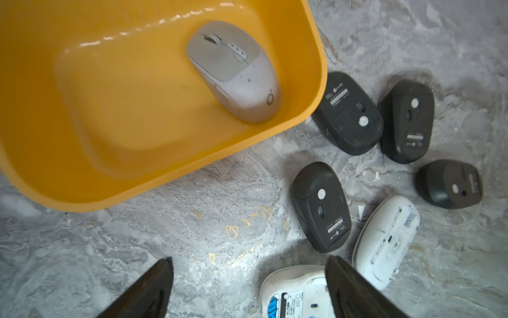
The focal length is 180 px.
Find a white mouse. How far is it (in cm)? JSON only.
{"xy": [230, 60], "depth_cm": 16.0}
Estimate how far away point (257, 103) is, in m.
0.173
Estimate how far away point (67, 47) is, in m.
0.166
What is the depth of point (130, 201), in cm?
18.0
